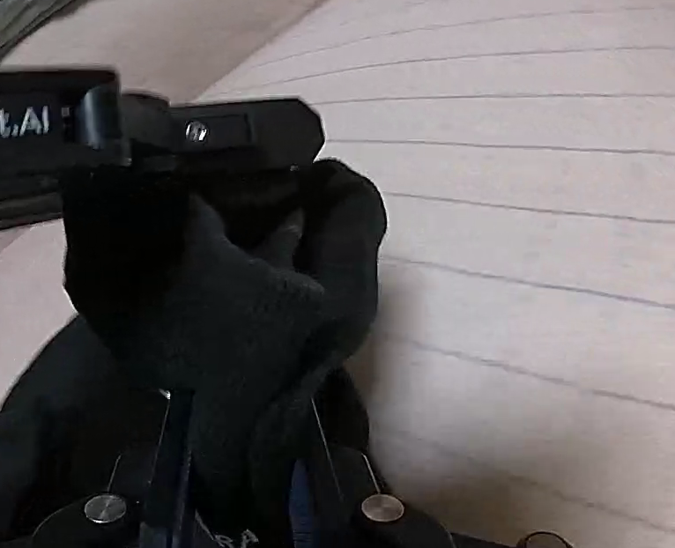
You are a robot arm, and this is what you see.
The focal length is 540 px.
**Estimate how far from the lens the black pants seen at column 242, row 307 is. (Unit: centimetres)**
About 11.4 centimetres.

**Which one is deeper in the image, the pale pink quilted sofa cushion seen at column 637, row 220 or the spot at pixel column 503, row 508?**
The pale pink quilted sofa cushion seen at column 637, row 220, it's more distant.

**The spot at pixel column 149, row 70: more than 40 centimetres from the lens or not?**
yes

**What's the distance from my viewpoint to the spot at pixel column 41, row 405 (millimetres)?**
Somewhere near 276 millimetres.

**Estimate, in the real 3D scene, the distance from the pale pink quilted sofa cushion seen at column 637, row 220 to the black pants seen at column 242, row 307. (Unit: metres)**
0.159 metres or so.

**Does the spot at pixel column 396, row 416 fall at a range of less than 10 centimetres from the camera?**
no

